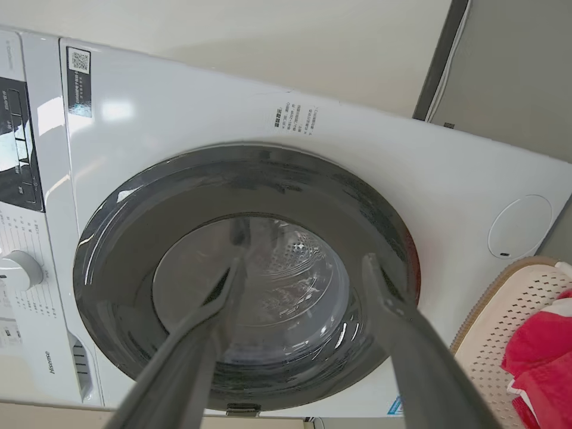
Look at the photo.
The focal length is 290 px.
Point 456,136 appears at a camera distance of 32 centimetres.
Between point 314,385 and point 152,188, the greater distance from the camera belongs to point 314,385.
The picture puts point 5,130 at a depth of 33 centimetres.
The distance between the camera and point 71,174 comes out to 35 centimetres.
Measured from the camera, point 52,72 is 31 centimetres away.
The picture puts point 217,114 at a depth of 32 centimetres.
